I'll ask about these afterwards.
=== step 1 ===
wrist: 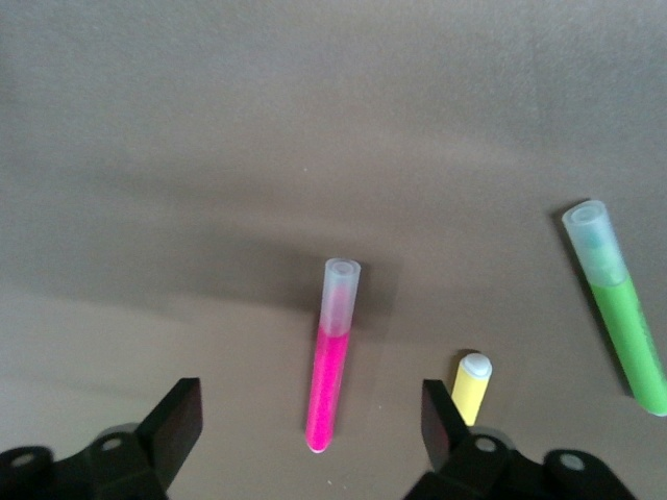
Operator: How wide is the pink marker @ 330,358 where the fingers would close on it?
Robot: 0.6 in.
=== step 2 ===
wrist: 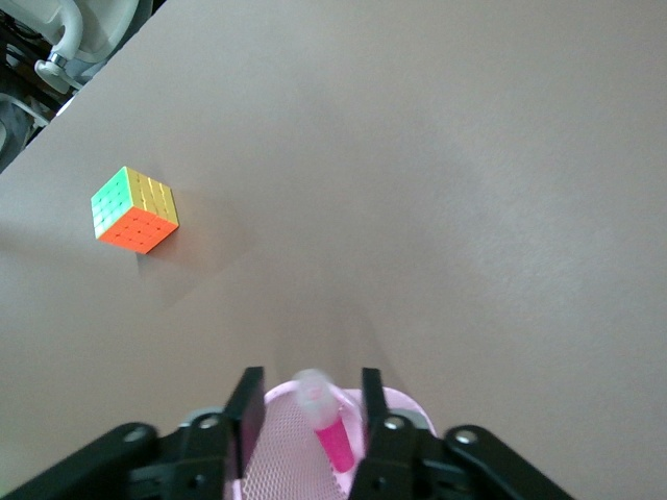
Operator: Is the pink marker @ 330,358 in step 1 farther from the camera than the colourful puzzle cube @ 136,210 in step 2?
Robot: No.
